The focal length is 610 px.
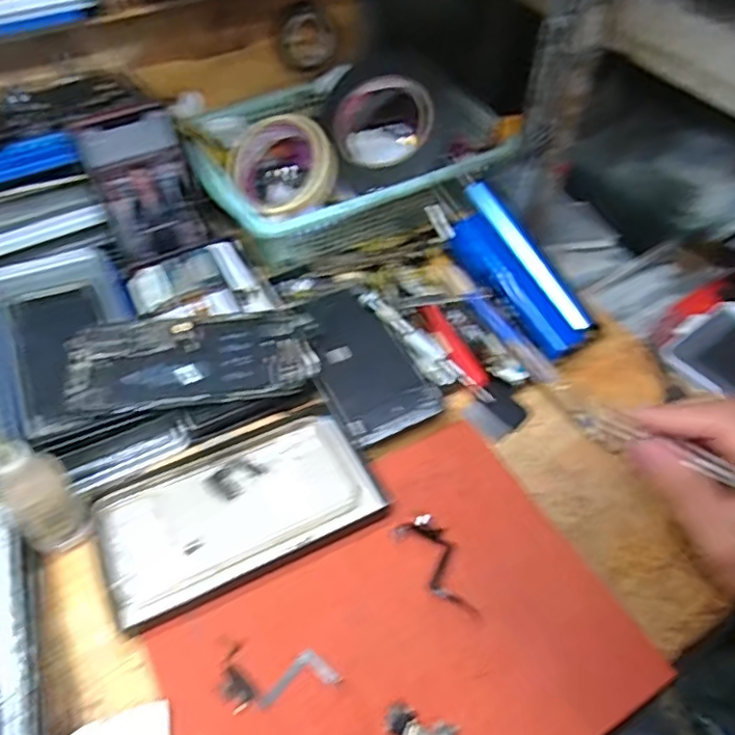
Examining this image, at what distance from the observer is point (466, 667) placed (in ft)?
1.12

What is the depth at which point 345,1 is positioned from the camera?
55.1 cm

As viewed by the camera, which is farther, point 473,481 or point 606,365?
point 606,365

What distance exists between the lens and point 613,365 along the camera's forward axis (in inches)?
19.42

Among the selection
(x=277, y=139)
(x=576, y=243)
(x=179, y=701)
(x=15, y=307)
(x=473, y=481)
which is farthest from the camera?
(x=576, y=243)

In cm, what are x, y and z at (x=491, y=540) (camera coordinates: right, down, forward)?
(7.8, 10.9, 38.8)

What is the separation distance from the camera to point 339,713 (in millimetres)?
331

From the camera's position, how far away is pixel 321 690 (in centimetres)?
33.8

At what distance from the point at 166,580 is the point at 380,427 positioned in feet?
0.55

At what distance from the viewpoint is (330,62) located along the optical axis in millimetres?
581

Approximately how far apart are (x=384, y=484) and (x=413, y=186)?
0.832ft

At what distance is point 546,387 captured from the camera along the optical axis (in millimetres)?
457

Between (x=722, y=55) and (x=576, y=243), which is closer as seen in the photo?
(x=722, y=55)

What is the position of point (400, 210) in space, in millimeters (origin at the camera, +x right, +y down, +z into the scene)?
(29, -138, 536)

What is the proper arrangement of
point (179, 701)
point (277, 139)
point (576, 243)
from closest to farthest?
point (179, 701)
point (277, 139)
point (576, 243)

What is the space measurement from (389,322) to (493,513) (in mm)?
165

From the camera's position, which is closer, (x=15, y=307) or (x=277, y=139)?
(x=15, y=307)

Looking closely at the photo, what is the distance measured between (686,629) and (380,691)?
0.18 m

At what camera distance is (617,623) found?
0.35 metres

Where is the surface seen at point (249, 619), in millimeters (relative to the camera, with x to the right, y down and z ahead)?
(-69, 148, 362)

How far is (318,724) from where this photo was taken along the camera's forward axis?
32.9 cm

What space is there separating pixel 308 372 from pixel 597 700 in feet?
0.88

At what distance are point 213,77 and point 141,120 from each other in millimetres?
133
